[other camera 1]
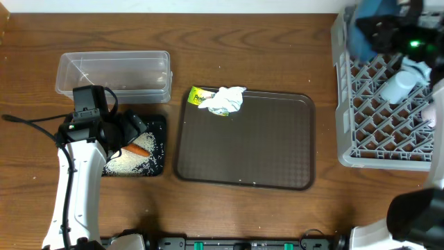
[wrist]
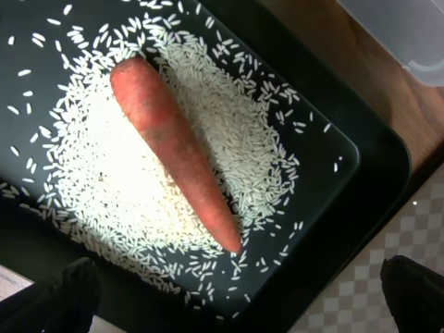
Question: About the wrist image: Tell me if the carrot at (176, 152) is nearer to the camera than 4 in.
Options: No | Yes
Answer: No

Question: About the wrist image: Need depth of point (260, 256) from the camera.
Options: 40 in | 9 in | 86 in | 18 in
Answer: 9 in

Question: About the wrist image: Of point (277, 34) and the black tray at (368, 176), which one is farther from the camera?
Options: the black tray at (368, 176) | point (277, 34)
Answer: the black tray at (368, 176)

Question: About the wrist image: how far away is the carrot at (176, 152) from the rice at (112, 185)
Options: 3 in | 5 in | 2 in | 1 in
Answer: 2 in

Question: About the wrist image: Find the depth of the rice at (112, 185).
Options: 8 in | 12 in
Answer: 8 in

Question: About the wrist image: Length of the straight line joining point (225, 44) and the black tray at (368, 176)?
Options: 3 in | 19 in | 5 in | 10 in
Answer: 5 in

